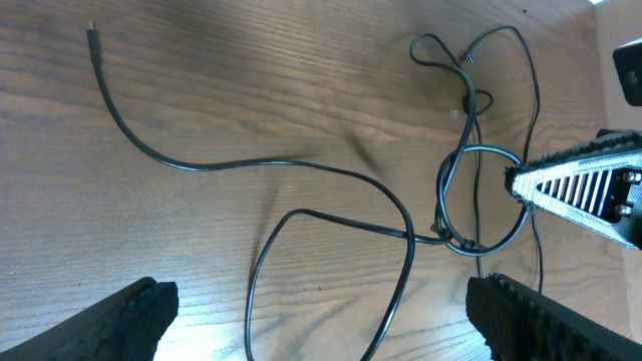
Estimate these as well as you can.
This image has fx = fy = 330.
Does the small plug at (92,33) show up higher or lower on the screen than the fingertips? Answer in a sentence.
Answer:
The small plug at (92,33) is higher in the shot.
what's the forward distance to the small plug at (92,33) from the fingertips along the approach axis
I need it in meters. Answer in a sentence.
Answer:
The forward distance from the fingertips along the gripper's pointing direction to the small plug at (92,33) is 0.211 m.
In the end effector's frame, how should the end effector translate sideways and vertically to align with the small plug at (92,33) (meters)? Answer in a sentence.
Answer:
The alignment correction needed for the small plug at (92,33) in gripper coordinates is 0.184 m to the left and 0.065 m up.
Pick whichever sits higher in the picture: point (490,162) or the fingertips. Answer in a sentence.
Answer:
Point (490,162) is higher in the picture.
